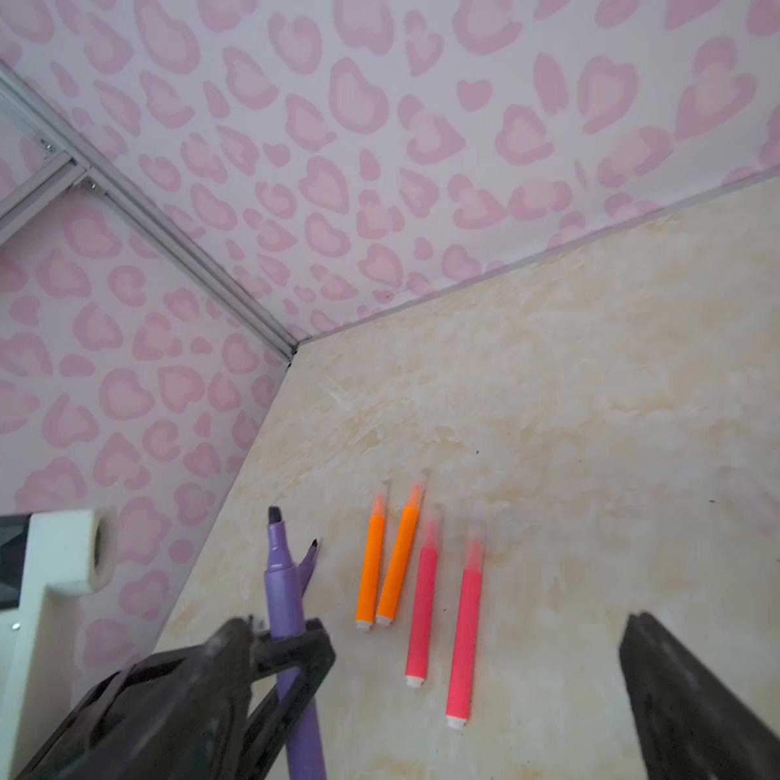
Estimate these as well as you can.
Q1. Suppose the purple pen at 280,599 gets carried past the pen cap at 475,537 to its far side. Would it go right or left across the image?
A1. right

Q2. Gripper shoves the purple pen at 280,599 sideways, camera view: which way does it go, right or left?
A2. left

